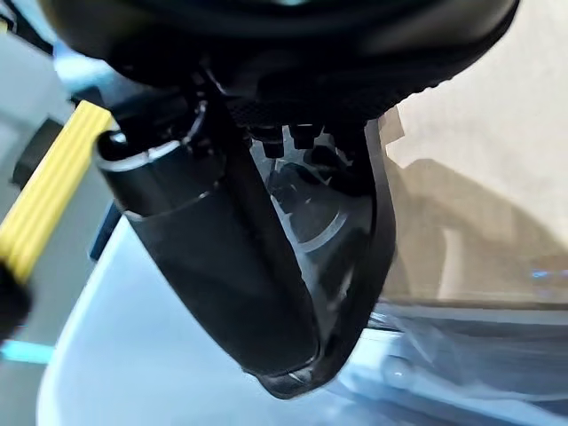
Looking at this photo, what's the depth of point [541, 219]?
Approx. 10.2 cm.
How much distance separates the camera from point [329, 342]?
Approx. 9.1 cm.
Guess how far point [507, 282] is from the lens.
Approx. 10.3 cm.
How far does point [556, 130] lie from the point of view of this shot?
Approx. 10.8 cm.
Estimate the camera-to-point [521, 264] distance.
Approx. 10.2 cm.
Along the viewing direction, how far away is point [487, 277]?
Approx. 10.8 cm.
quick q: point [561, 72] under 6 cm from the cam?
Nope.
